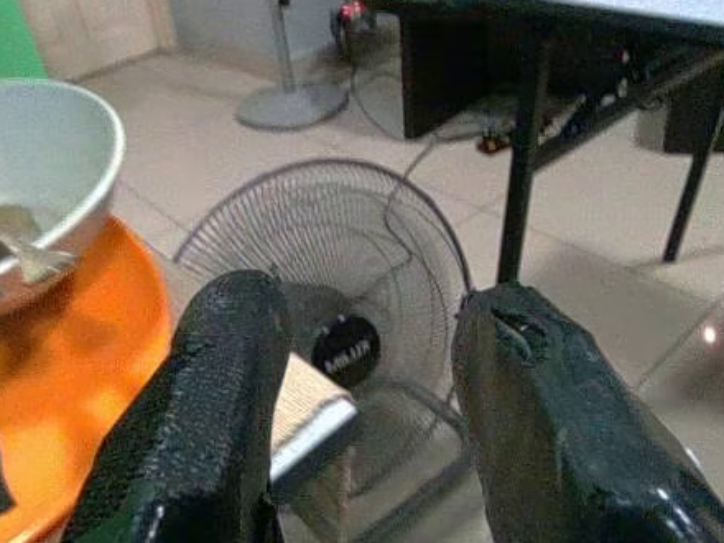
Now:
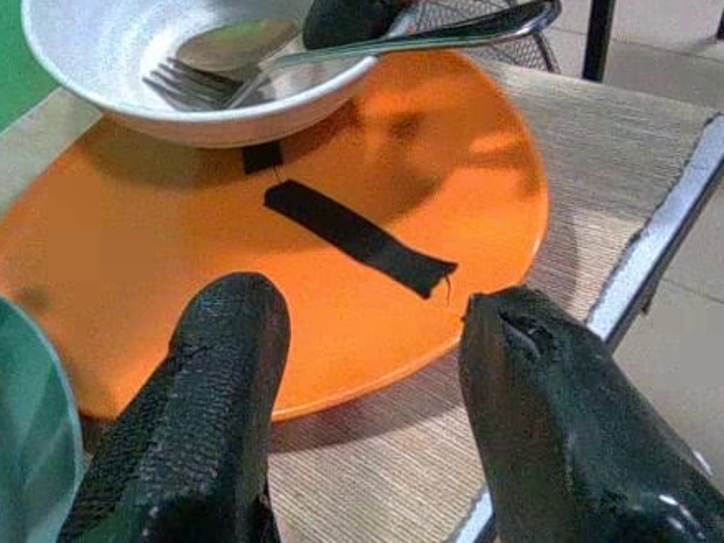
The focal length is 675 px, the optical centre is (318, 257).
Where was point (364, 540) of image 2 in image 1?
out of view
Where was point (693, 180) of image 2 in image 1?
hidden
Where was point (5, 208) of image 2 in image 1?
out of view
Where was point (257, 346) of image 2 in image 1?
on the gripper
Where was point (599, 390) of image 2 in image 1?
on the gripper
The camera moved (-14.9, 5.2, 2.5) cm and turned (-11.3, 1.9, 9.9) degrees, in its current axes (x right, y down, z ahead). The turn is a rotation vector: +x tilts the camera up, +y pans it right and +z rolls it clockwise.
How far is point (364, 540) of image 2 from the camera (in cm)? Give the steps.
Match in image 1: out of view, so can't triangulate
Estimated depth ≈ 18.6 cm
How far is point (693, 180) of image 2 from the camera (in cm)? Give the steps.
Match in image 1: hidden, so can't triangulate
Estimated depth ≈ 23.7 cm
